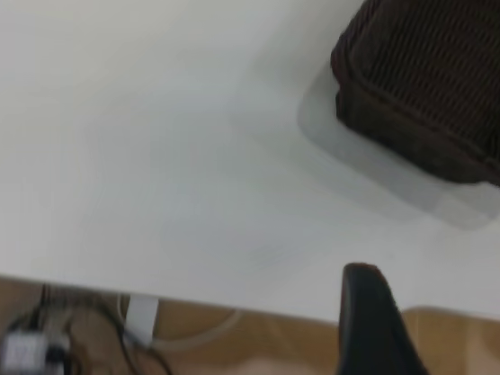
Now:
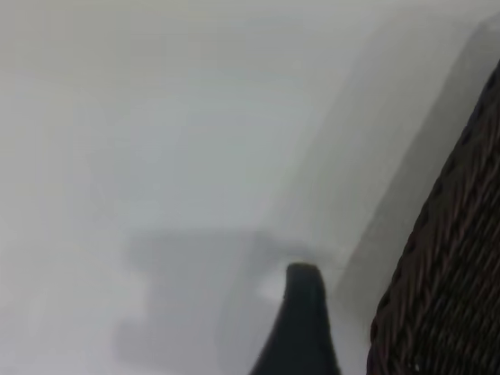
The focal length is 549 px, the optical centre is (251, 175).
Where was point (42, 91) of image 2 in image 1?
out of view
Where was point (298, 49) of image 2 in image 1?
out of view
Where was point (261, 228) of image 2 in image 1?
[268, 43]
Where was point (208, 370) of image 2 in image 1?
[225, 125]
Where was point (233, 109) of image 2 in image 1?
out of view
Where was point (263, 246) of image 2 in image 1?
[269, 54]
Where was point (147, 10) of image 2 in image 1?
out of view
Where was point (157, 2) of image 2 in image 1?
out of view
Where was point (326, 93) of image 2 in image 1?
out of view
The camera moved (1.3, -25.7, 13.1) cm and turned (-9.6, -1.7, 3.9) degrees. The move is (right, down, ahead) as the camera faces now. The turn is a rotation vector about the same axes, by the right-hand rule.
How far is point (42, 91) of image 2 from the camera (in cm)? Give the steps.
Same point in image 1: out of view, so can't triangulate
Depth by eye ≈ 39.7 cm
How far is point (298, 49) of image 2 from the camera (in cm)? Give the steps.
Same point in image 1: out of view, so can't triangulate
Depth by eye ≈ 40.6 cm
